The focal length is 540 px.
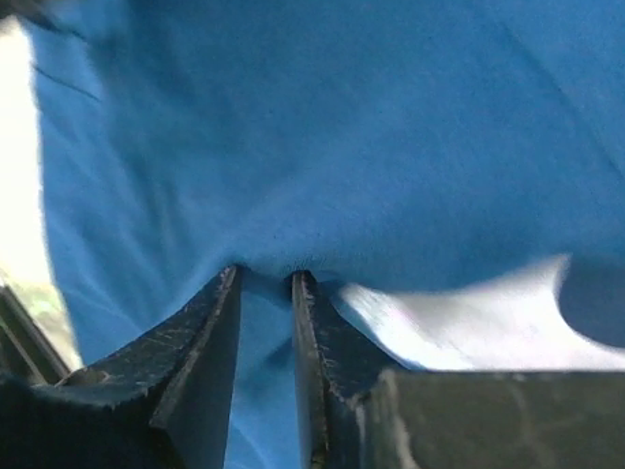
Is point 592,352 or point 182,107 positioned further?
point 182,107

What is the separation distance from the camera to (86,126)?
0.757 ft

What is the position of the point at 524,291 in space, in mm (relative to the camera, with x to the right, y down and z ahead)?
(54, 14, 140)

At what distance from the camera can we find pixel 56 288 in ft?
0.932

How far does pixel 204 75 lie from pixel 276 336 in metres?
0.094

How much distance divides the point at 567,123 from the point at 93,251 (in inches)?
8.37

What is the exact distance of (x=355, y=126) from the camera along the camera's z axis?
150 millimetres

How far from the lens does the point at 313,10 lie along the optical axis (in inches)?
5.78

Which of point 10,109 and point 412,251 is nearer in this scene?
point 412,251

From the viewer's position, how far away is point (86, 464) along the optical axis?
0.049m

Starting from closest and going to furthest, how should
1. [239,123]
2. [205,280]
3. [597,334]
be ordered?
[597,334] → [239,123] → [205,280]

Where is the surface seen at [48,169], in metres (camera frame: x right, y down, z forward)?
(-0.131, -0.032, 0.258)

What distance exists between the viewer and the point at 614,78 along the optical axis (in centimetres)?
11.0

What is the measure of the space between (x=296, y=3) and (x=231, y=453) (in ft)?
0.619

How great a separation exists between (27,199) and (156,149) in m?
0.139

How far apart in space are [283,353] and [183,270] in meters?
0.056

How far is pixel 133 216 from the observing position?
230 millimetres

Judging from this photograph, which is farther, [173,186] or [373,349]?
[173,186]

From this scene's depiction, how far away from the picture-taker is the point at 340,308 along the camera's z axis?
17.9cm

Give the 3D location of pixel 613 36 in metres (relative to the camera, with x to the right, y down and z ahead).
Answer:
(0.060, -0.040, 0.108)

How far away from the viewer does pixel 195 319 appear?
10.4cm

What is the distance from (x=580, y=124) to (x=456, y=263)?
4.6cm

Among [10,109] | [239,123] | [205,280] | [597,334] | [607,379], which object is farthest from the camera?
[10,109]
